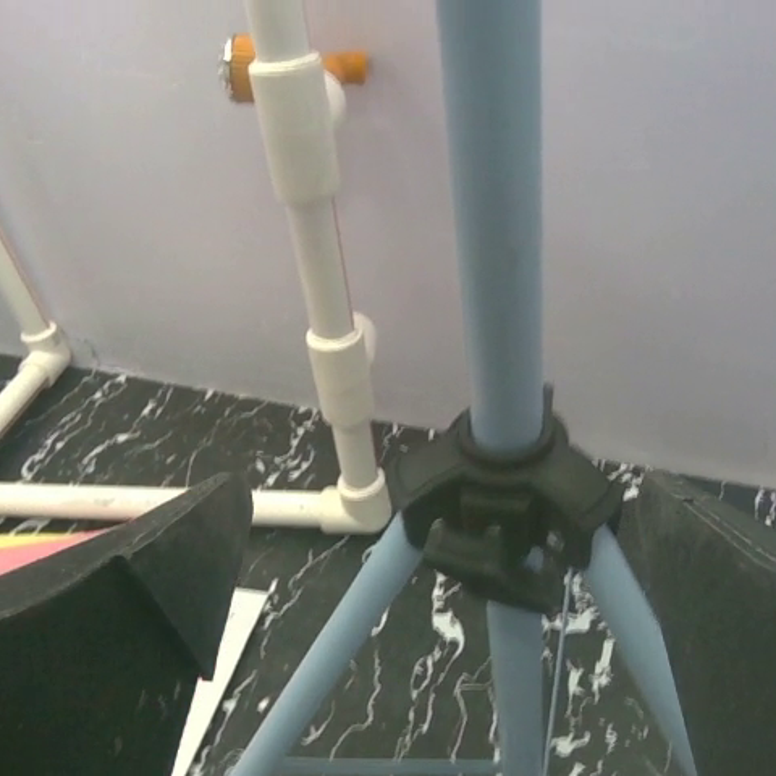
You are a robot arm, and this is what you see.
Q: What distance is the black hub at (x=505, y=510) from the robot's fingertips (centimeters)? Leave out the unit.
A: 3.6
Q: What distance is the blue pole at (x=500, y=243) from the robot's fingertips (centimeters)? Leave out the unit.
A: 5.2
